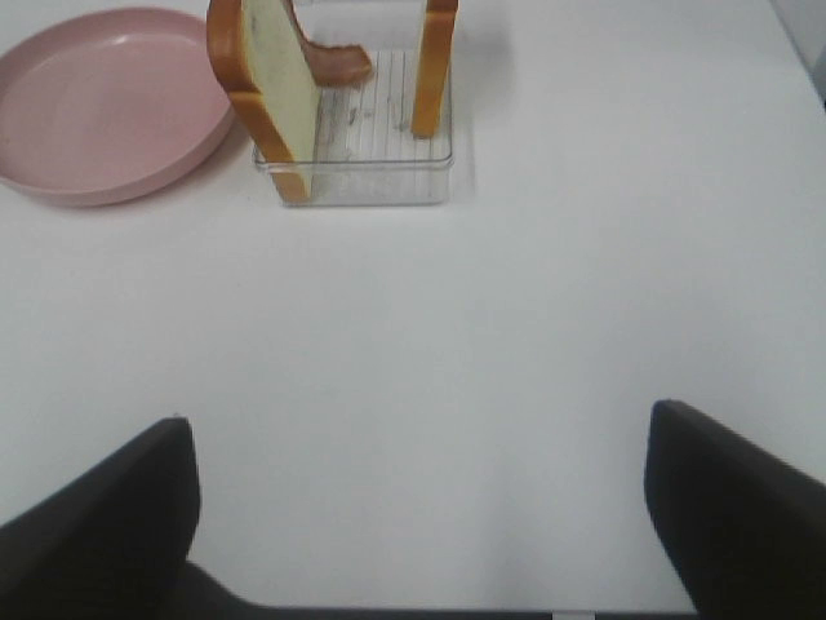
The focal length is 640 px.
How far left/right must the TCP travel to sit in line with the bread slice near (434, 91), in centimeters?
right 2.2 centimeters
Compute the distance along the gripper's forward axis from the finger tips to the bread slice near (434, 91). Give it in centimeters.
36.6 centimeters
